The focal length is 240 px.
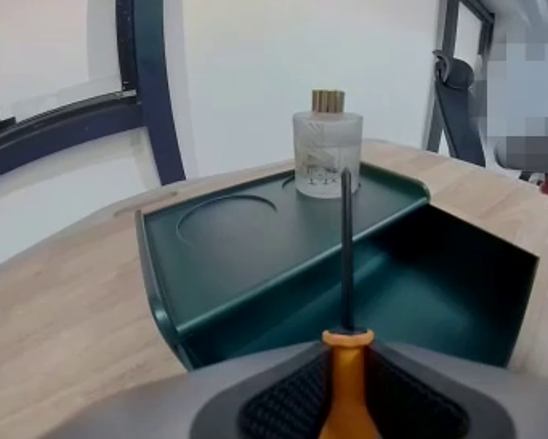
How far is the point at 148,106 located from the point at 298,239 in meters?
0.633

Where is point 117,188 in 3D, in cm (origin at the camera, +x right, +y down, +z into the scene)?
(-46.2, -9.1, 69.2)

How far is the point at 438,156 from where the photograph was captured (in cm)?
53.2

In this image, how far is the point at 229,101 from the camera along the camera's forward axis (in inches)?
30.59

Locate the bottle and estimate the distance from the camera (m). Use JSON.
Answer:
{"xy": [329, 151], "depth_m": 0.200}

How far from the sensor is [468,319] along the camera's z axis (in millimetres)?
142

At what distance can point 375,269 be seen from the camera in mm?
211

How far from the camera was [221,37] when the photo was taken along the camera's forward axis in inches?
26.39

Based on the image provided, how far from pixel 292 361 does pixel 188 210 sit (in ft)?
0.551

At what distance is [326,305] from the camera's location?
18.2 centimetres

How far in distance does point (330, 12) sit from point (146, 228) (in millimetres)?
1044

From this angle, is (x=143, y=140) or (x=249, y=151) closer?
(x=143, y=140)

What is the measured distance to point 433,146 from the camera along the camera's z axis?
1.462m

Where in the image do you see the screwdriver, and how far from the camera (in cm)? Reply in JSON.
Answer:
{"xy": [346, 434], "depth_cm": 8.9}

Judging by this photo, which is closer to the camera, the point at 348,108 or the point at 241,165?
the point at 241,165

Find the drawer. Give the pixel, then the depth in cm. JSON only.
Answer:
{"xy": [446, 290], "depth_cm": 17.1}

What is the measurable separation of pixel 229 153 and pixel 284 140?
224mm

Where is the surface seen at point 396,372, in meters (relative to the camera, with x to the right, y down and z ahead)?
(0.042, 0.058, 0.072)

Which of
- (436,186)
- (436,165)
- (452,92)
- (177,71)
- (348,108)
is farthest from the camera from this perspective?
(348,108)

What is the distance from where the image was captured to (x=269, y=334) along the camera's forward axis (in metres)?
0.167
